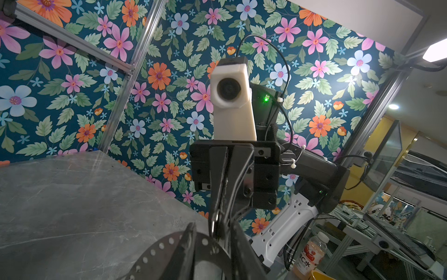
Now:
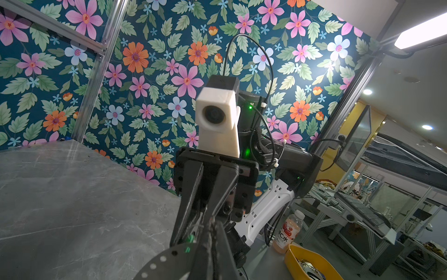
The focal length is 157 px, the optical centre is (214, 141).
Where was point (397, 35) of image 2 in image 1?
[426, 48]
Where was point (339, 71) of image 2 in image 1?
[361, 85]
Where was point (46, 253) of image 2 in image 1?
[72, 257]
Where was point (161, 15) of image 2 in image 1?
[183, 38]
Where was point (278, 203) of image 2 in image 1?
[298, 220]
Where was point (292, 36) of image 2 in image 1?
[310, 52]
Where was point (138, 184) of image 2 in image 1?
[156, 195]
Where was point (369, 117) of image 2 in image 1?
[399, 134]
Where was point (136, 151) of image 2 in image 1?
[155, 162]
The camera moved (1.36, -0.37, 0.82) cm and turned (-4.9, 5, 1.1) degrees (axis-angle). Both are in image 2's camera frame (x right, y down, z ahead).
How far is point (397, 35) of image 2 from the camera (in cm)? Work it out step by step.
Match in image 1: (426, 48)
Lens distortion: small, but non-square pixels can throw off triangulation
Depth by eye ~ 53.0 cm
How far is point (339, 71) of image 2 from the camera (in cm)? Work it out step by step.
Match in image 1: (361, 85)
Lens distortion: small
Without the rotation = (361, 85) rotated by (4.9, -5, -1.1) degrees = (340, 72)
Disparity in x = 340 - 339 = 1 px, too small to triangulate
Depth by eye ~ 65.0 cm
